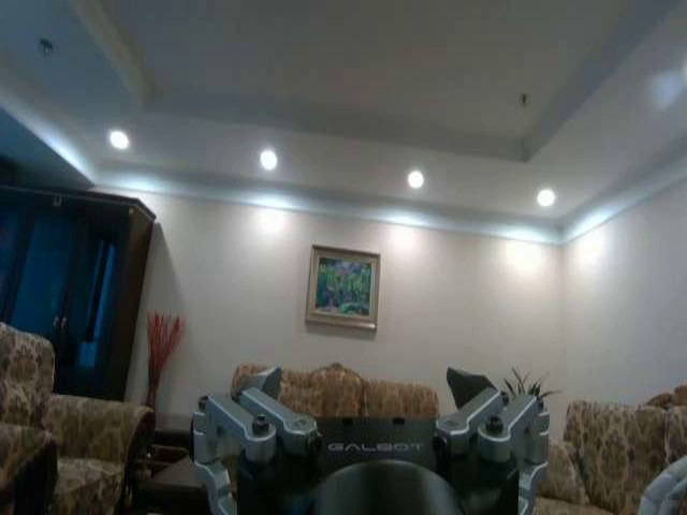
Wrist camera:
please estimate depth for the point at x=592, y=290 Answer: Roughly 363 cm.
please estimate depth for the point at x=390, y=251 Answer: Roughly 406 cm.
please estimate depth for the point at x=628, y=487 Answer: Roughly 206 cm.
please estimate depth for the point at x=160, y=312 Answer: Roughly 377 cm.
please estimate depth for the point at x=57, y=417 Answer: Roughly 217 cm.
please estimate depth for the point at x=260, y=361 Answer: Roughly 362 cm.
how far is the point at x=592, y=290 from the point at x=390, y=251 in real life Answer: Roughly 214 cm.
